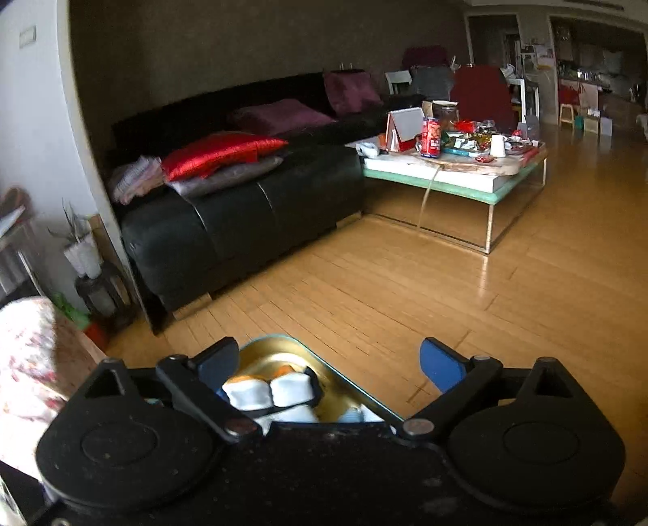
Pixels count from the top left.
Is the black sofa at x=243, y=211 set back farther from the camera than the spot at pixel x=226, y=81? no
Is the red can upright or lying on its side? Upright
Figure out the depth difference between the spot at pixel x=425, y=107 and the closer cluttered coffee table at x=458, y=170
Answer in cm. My estimate is 36.2 centimeters.
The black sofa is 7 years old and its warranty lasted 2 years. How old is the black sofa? 7 years
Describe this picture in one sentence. A black gripper with blue tips is in front of a shiny gold-coloured tray in a living room with a wooden floor, a black sofa with cushions and a cluttered coffee table.
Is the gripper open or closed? Open
What's nearer the camera in this picture, the spot at pixel x=174, y=339 or the spot at pixel x=271, y=226? Closer: the spot at pixel x=174, y=339
Kindly provide the distance between the black sofa at x=243, y=211 and the cluttered coffee table at x=458, y=170. Answer in cm. Best guess: 72.1 centimeters.
